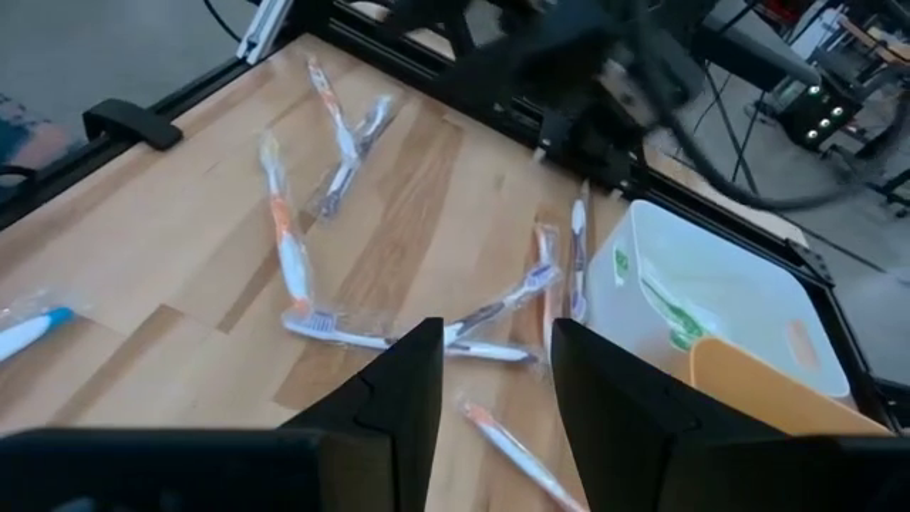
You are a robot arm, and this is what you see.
> Would the toothbrush at x=39, y=322 sit on the left once the photo is rotated through 180 degrees?
no
> To hold on to the toothbrush at x=39, y=322 with a single half-width crop, which side should I cut away, right or left?
right
